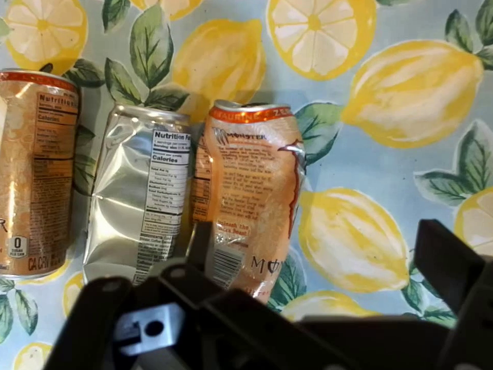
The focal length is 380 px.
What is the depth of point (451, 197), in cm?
26.2
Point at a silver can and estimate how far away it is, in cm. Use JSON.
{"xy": [119, 195], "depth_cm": 26.3}
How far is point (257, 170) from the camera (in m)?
0.26
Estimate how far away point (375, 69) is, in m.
0.26
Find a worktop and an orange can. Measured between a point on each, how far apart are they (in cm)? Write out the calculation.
Worktop: at (393, 165), depth ≈ 26.9 cm
Orange can: at (31, 174), depth ≈ 27.4 cm
Difference across the image ≈ 26.1 cm
Depth difference = 27.4 - 26.9 = 0.5 cm
Total distance = √(difference across the image² + depth difference²) = √(26.1² + 0.5²) = 26.1 cm
